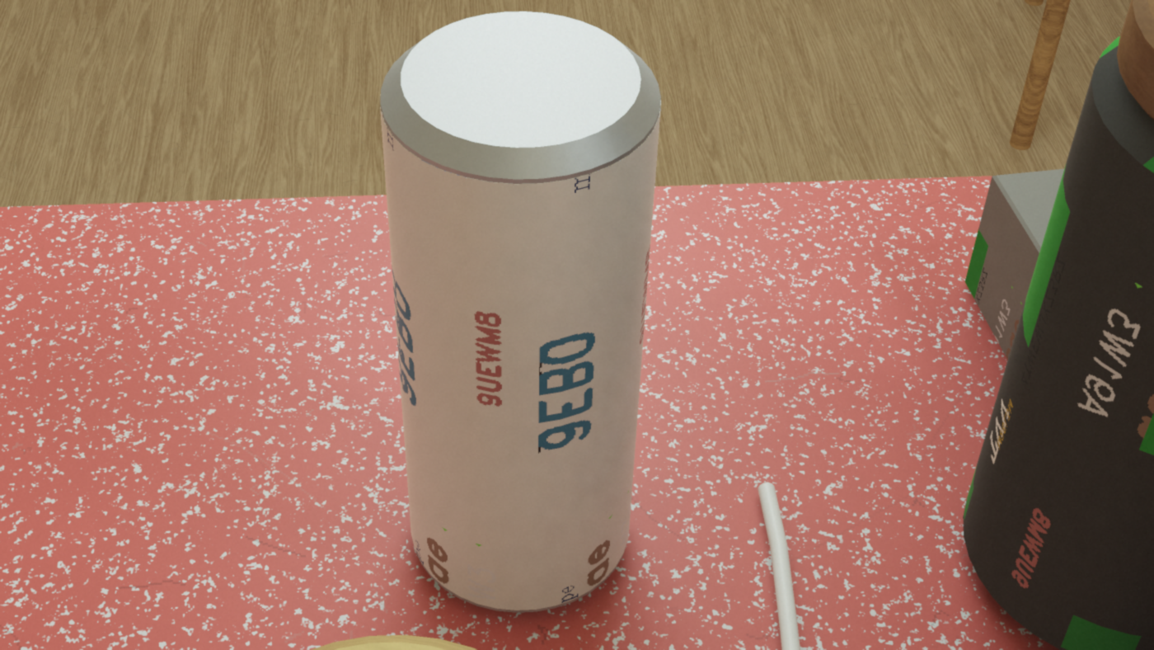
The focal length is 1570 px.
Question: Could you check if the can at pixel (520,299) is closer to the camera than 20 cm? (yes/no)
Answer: No.

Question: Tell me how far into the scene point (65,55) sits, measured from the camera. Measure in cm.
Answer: 220.5 cm.

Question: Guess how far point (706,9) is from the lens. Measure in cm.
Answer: 233.7 cm.

